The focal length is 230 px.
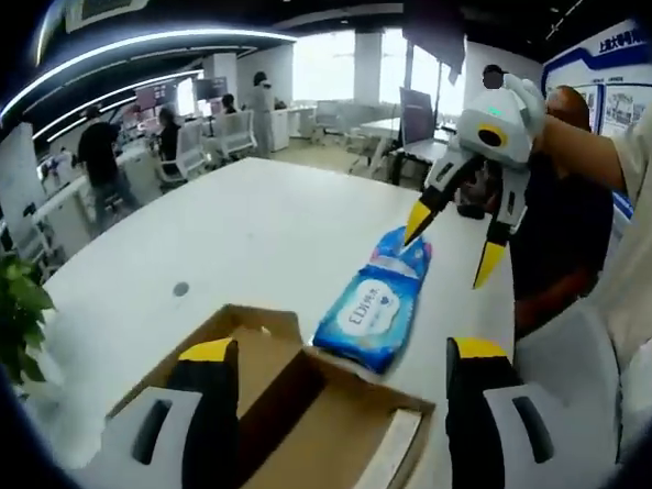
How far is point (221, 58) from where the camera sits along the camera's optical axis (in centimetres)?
398.7

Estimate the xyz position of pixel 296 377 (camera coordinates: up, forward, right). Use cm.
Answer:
(-14.8, 22.8, -3.5)

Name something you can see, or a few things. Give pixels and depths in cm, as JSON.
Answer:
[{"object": "open shoe box", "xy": [301, 417], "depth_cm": 23.1}, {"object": "white table", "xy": [202, 241], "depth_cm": 52.8}]

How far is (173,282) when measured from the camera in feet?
1.357

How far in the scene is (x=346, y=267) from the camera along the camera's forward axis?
1.486 feet

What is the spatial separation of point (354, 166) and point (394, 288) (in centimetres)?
282.8

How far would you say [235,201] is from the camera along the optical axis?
27.37 inches

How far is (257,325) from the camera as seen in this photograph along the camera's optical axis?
0.289 meters

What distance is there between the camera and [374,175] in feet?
8.206

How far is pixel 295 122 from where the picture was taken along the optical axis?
4313 millimetres

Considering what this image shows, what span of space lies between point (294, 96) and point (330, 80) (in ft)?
3.180

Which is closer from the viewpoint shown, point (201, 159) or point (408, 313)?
point (408, 313)

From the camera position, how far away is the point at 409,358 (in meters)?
0.292

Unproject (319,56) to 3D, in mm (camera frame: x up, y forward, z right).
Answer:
(4176, 3933, -238)

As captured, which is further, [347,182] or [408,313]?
[347,182]

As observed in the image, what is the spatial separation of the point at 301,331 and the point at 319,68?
549.9cm

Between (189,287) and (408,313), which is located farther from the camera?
(189,287)

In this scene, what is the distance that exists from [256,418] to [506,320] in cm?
42.5
